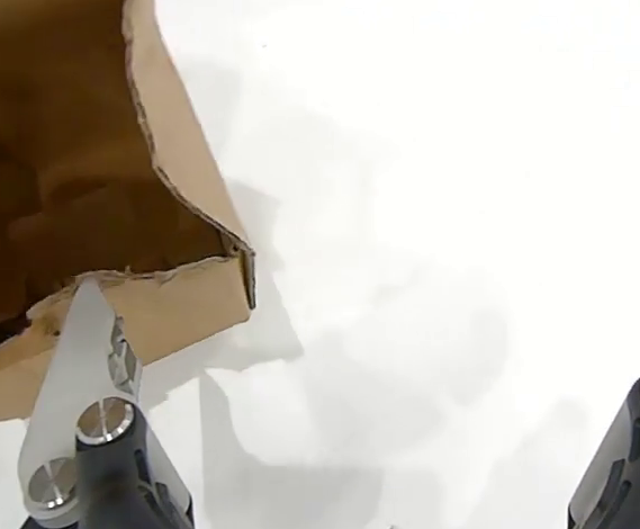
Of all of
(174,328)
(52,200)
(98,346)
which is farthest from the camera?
(52,200)

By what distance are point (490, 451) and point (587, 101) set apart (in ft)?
0.551

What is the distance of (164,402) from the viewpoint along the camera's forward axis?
0.198m

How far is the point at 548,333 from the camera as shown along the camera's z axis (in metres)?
0.208

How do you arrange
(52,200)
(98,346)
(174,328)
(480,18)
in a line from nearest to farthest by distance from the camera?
(98,346) < (174,328) < (52,200) < (480,18)

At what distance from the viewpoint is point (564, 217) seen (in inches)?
8.81

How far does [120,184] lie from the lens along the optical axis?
209 mm

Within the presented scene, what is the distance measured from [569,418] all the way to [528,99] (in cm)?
14.3

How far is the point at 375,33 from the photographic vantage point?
0.248 m

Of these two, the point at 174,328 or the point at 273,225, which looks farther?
the point at 273,225

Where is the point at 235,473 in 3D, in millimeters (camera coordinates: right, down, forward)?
(-30, 70, 191)

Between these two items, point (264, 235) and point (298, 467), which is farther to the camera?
point (264, 235)

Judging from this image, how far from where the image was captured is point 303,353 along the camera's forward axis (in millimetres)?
204

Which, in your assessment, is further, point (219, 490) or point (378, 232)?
point (378, 232)

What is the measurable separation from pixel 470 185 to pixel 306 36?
10.0 centimetres

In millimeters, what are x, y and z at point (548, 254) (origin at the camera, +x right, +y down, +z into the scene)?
(91, -2, 218)

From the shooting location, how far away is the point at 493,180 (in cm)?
22.8

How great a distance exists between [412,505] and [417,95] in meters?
0.167

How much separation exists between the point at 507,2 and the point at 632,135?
0.093 meters

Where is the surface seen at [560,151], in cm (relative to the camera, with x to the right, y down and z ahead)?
(10.5, -5.0, 23.4)

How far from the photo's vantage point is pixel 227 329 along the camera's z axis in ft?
0.675

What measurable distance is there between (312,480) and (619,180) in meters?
0.181

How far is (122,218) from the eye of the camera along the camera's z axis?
0.207m
